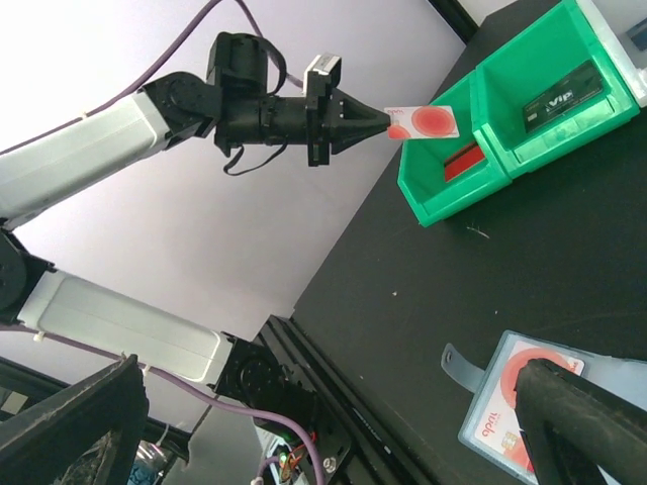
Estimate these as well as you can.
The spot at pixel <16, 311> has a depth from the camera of 13.5 inches.
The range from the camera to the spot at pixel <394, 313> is 19.4 inches.
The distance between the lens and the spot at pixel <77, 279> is 14.9 inches.
